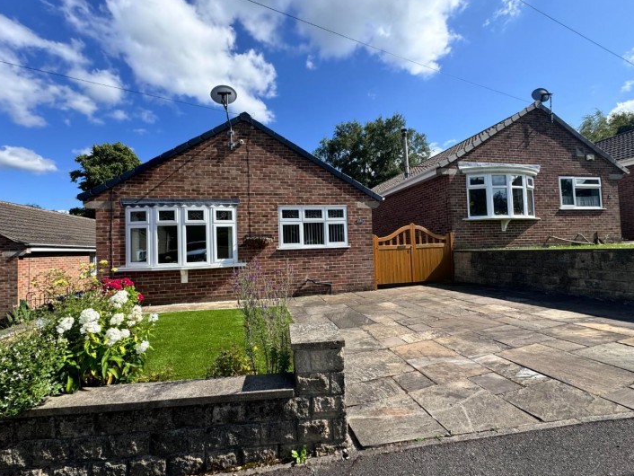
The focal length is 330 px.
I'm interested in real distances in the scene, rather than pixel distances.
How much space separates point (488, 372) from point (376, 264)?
653 centimetres

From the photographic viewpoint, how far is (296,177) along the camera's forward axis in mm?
9469

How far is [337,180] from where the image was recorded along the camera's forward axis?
977cm

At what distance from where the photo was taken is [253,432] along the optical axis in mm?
2235

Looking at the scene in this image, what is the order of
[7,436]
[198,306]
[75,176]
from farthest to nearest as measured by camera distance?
[75,176]
[198,306]
[7,436]

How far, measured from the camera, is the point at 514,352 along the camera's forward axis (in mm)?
4159

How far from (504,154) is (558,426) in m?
11.9

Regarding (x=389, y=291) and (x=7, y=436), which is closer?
(x=7, y=436)

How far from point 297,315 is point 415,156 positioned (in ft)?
111

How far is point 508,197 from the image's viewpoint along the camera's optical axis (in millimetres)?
11678

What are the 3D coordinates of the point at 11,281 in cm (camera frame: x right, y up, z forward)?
(-1163, -165, 1198)

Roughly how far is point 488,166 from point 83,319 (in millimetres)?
12298

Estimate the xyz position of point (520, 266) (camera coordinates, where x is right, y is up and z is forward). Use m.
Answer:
(5.43, -0.75, 8.87)

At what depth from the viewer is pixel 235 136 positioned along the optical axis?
908cm

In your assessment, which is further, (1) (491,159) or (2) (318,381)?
(1) (491,159)

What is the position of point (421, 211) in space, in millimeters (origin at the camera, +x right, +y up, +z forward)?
(4117, 1048, 12982)

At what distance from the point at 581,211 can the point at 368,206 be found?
29.9ft

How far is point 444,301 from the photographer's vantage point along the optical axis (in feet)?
25.3

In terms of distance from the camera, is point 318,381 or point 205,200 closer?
point 318,381

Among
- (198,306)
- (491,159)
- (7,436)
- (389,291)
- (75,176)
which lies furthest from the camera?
(75,176)

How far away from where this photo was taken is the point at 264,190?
9219 millimetres

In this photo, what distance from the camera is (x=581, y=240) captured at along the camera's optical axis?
1271 centimetres

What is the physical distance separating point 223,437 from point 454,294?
25.3ft
